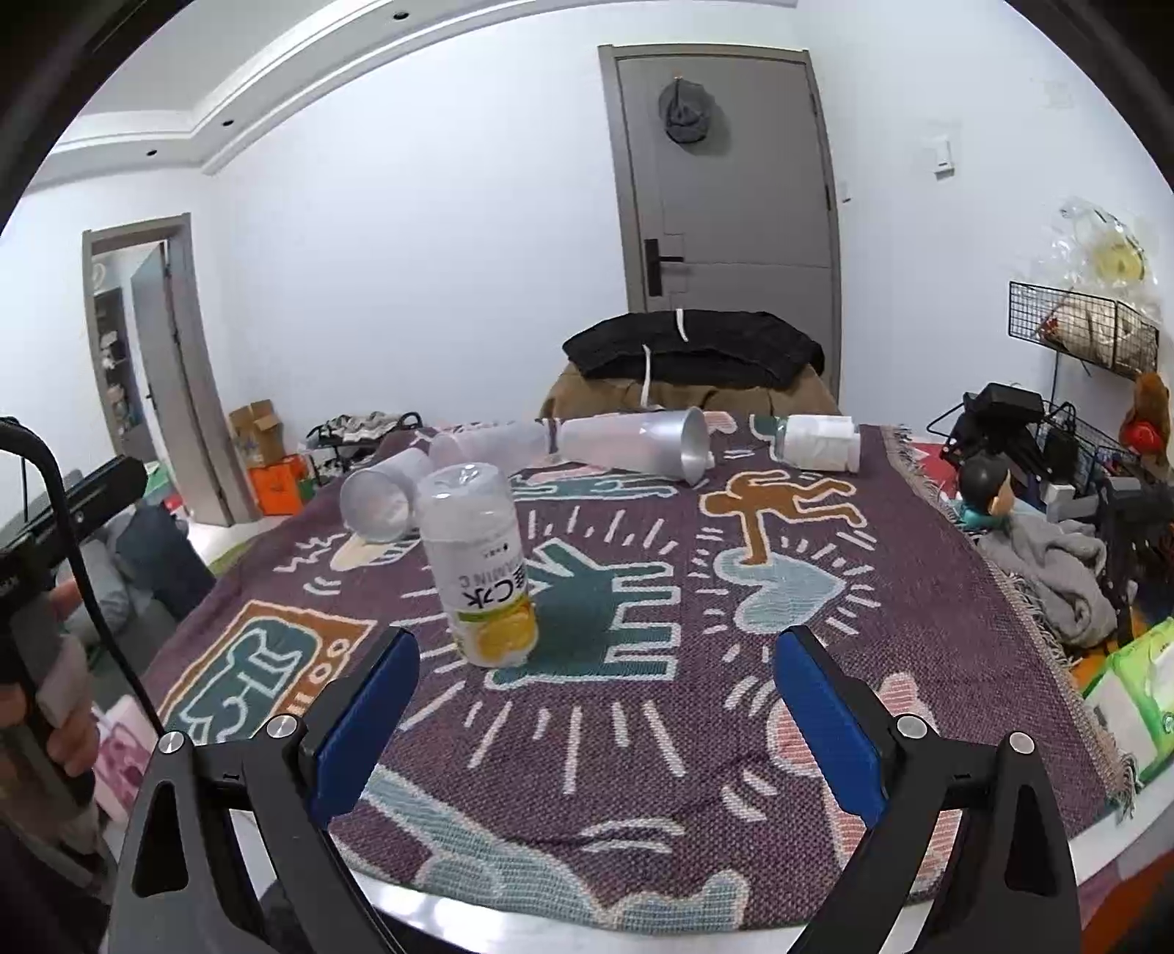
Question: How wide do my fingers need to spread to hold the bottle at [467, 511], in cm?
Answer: 5.7

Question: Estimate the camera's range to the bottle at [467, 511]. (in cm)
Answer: 25.0

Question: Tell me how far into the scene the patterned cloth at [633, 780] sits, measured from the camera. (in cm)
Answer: 20.9

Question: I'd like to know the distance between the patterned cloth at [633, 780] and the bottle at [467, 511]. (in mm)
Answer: 176

